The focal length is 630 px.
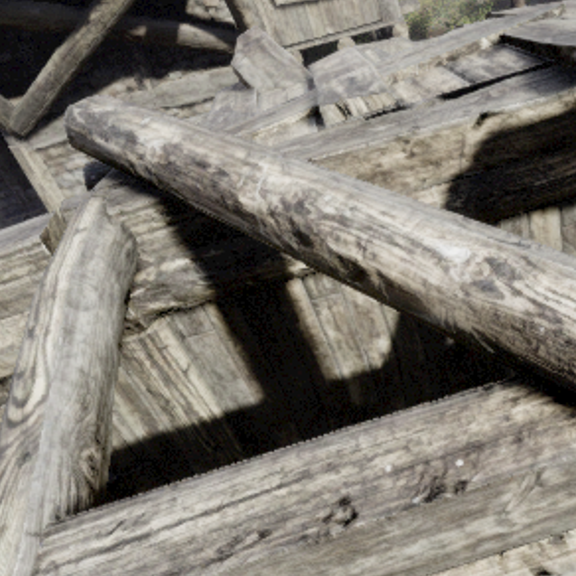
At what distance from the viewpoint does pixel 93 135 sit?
4180 mm

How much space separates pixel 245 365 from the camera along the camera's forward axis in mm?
4890

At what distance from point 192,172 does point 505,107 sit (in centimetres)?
189

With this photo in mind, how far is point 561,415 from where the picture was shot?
6.21ft

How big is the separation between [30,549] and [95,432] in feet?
1.98

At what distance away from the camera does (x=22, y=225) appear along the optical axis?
14.0 feet

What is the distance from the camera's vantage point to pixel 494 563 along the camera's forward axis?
2.03 m

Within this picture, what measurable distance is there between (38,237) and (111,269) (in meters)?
0.67

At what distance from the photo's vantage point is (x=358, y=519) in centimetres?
185

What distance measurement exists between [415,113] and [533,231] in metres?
1.25

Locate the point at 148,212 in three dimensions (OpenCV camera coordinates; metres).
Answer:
(-0.79, -0.44, 3.95)

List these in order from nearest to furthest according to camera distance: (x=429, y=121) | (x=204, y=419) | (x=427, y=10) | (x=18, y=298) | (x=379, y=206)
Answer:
(x=379, y=206)
(x=429, y=121)
(x=18, y=298)
(x=204, y=419)
(x=427, y=10)

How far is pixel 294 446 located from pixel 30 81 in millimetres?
11450

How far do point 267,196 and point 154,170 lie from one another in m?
1.04

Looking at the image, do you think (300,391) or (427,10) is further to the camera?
(427,10)

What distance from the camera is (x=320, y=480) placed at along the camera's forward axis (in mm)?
2013

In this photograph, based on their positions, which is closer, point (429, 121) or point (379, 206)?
point (379, 206)

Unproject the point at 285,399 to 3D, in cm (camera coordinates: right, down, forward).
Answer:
(1, 93, 520)

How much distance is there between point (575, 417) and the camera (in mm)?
1867

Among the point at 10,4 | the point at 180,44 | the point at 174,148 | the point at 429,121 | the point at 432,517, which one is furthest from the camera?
the point at 180,44

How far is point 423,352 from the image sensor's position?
501 cm

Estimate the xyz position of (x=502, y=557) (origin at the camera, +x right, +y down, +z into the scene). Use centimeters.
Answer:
(73, 92, 202)

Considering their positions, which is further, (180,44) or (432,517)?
(180,44)
